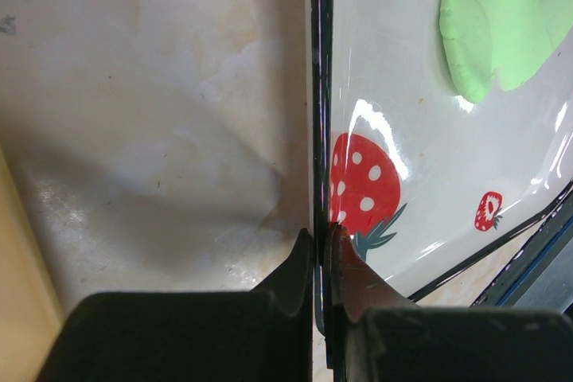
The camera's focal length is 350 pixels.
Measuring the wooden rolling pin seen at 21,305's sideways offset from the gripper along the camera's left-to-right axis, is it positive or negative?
negative
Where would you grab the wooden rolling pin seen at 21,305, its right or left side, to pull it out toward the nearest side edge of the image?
left
